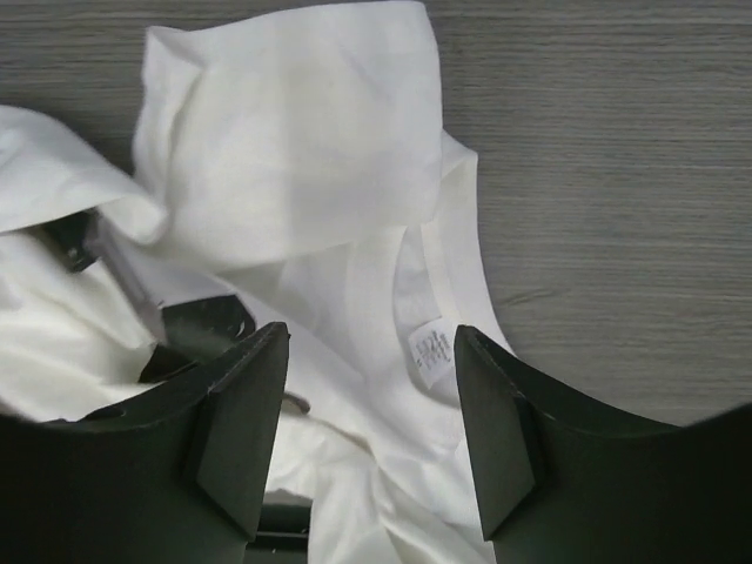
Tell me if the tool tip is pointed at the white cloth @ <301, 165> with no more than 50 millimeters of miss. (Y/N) Y
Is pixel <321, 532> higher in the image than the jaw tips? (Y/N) N
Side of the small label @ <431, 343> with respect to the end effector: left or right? right
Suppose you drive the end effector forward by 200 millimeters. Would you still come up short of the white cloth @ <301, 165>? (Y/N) N
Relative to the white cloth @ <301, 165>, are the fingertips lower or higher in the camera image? lower
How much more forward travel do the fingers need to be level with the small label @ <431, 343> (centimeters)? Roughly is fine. 6 centimeters
